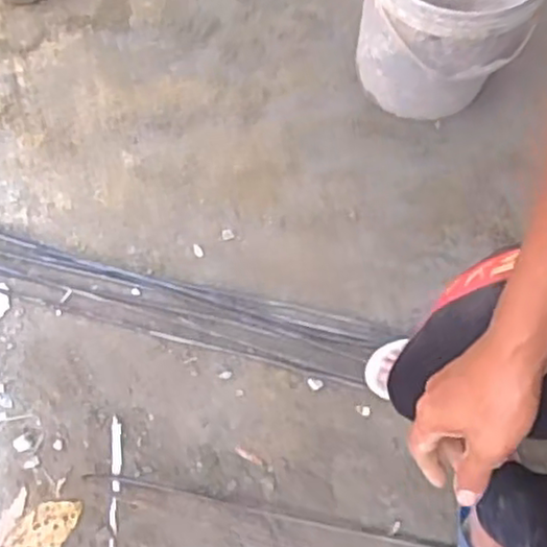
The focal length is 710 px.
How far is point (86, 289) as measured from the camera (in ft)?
4.385

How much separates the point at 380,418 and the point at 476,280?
67.2 centimetres

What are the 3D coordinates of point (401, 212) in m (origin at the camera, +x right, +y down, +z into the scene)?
(0.256, -0.125, 1.434)

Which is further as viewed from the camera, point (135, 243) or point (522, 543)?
point (135, 243)

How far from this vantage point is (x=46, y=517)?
1185mm

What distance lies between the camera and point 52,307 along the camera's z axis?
4.346ft

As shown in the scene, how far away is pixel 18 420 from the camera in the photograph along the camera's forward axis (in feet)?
4.090

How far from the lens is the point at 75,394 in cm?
127.0

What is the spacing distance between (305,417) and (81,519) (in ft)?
1.346

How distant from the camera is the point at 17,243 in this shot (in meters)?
1.349

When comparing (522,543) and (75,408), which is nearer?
(522,543)

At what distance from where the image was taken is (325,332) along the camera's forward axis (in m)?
1.313

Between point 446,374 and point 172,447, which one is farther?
point 172,447

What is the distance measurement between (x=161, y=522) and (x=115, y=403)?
8.52 inches

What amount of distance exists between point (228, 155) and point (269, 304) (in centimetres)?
35.8

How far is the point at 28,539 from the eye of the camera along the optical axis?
46.08 inches

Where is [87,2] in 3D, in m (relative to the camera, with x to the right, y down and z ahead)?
(-0.472, -0.686, 1.708)

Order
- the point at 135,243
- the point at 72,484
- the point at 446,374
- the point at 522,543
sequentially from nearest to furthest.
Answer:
the point at 446,374, the point at 522,543, the point at 72,484, the point at 135,243

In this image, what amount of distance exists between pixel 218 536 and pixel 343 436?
264 millimetres

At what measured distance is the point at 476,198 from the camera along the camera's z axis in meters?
1.466

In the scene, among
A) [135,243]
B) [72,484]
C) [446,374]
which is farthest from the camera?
[135,243]

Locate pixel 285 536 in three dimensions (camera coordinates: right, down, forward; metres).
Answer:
(0.017, 0.425, 1.196)

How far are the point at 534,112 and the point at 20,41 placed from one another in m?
1.159
